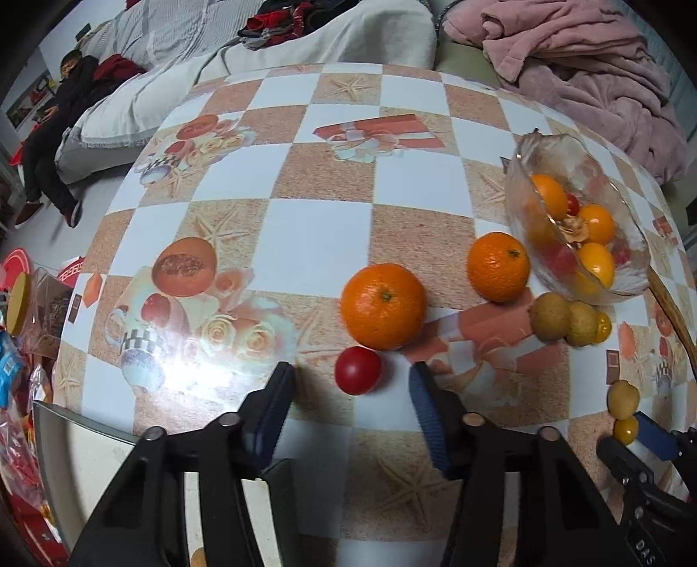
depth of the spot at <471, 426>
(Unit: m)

Approx. 0.070 metres

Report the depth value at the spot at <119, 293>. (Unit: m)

Approx. 0.140 metres

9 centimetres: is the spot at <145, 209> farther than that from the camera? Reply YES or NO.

YES

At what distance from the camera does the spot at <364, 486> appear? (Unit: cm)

Approx. 10.6 centimetres

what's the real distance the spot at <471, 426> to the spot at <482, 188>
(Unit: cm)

Approx. 16.3 centimetres

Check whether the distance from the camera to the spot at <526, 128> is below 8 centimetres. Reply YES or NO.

NO

